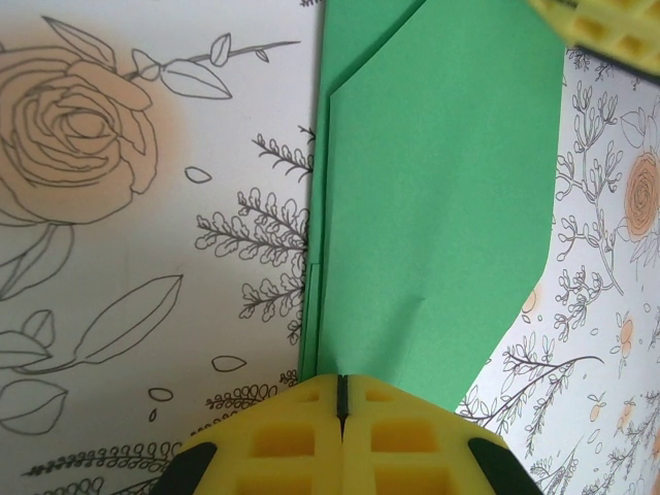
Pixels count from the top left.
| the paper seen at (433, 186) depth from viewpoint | 103 millimetres |
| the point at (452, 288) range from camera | 112 millimetres |
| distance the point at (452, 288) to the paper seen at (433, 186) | 30 millimetres |
